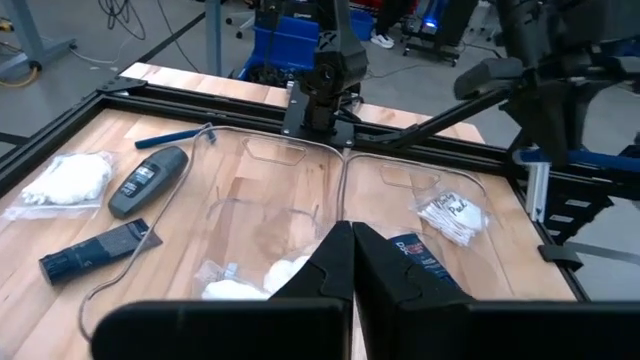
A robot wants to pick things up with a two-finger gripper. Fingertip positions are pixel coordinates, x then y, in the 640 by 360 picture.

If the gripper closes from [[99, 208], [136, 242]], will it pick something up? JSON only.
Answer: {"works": false, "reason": "slips"}

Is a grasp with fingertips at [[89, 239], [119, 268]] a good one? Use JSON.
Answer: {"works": true}

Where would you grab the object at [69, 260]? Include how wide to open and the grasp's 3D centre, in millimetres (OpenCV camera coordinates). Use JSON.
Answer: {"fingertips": [[67, 245], [113, 278]], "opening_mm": 69, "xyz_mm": [-241, 82, 331]}

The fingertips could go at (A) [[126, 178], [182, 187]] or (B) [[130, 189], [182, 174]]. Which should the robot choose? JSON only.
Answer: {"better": "A", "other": "too_narrow"}

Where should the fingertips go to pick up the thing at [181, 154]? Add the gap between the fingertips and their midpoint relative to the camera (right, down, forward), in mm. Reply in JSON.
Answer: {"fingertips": [[118, 181], [166, 204]], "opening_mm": 76, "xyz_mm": [-228, 13, 408]}

